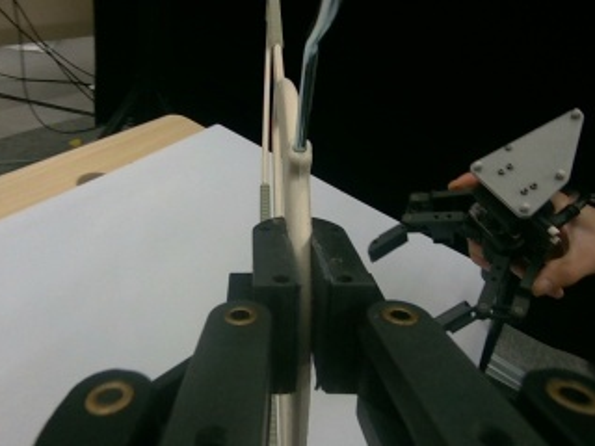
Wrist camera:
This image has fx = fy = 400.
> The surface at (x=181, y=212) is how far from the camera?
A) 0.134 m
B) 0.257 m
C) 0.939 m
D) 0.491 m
D
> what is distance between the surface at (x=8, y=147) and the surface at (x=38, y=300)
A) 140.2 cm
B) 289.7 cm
A
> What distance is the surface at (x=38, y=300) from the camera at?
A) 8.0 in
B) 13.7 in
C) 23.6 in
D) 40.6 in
B
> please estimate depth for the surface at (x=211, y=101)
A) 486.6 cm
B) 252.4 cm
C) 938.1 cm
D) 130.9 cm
D
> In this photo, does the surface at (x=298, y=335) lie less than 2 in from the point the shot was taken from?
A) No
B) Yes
A
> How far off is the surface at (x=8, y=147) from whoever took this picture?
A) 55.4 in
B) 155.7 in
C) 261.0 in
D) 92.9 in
A
